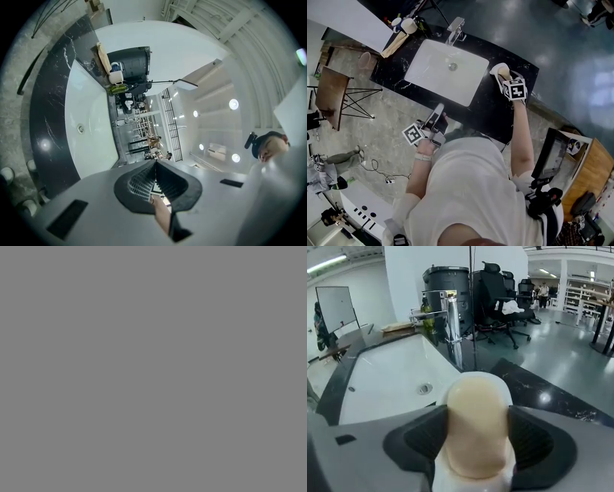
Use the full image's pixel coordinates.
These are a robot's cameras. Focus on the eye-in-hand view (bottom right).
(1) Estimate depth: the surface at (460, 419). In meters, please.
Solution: I'd say 0.105 meters.
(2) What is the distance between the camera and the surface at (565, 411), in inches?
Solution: 5.6 inches, roughly.
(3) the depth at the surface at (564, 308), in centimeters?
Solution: About 331.7 centimeters.
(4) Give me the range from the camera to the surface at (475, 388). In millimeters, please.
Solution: It's about 104 millimeters away.
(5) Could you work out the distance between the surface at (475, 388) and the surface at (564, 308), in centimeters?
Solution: Around 618.9 centimeters.
